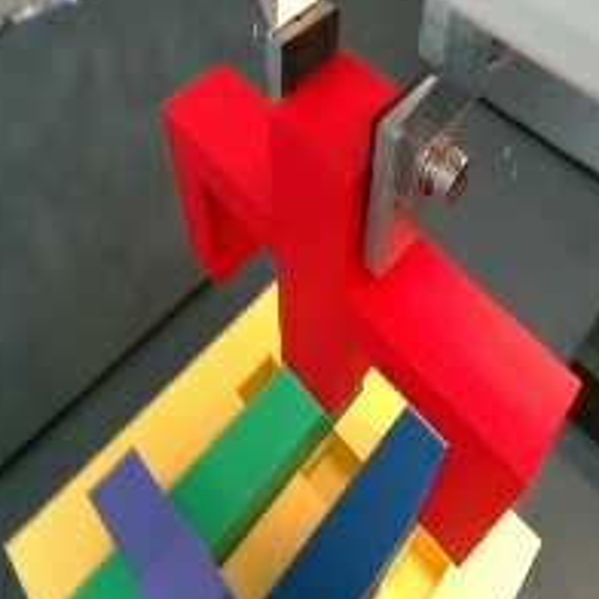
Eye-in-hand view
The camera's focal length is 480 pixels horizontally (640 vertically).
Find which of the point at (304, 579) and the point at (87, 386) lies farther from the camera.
The point at (87, 386)
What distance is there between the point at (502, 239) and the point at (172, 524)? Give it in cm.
Around 38.1 cm
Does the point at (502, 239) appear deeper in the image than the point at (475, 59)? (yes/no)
Yes
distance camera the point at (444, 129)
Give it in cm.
Around 11.2 cm
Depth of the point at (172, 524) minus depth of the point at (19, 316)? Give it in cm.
Around -11.6 cm
